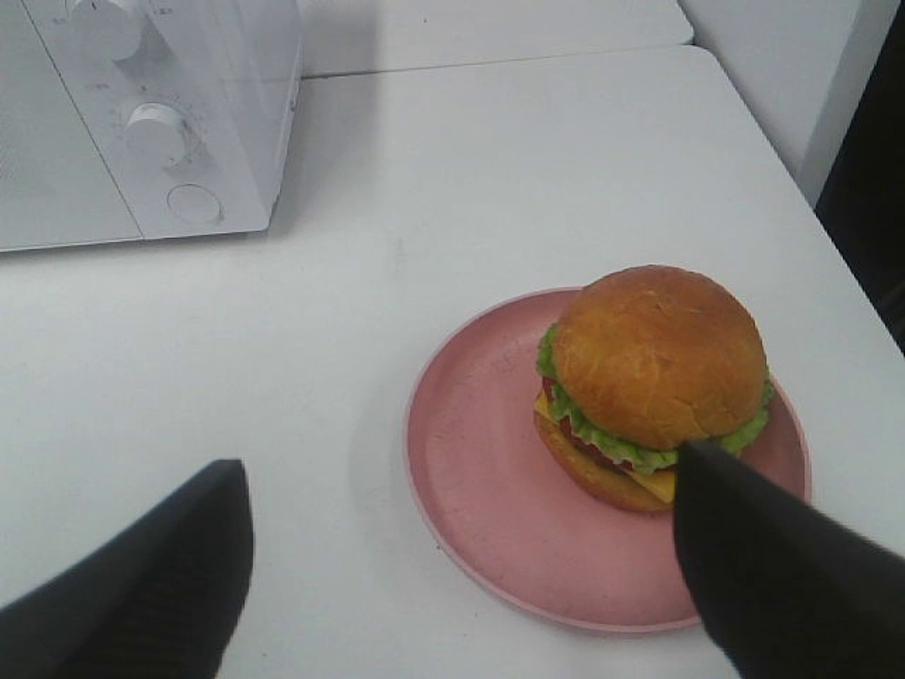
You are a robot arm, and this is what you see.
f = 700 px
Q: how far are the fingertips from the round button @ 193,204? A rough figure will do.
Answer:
447 millimeters
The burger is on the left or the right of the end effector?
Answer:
right
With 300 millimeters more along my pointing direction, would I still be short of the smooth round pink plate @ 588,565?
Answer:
no
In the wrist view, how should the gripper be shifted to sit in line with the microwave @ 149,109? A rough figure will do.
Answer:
left by 184 millimeters, then up by 38 millimeters
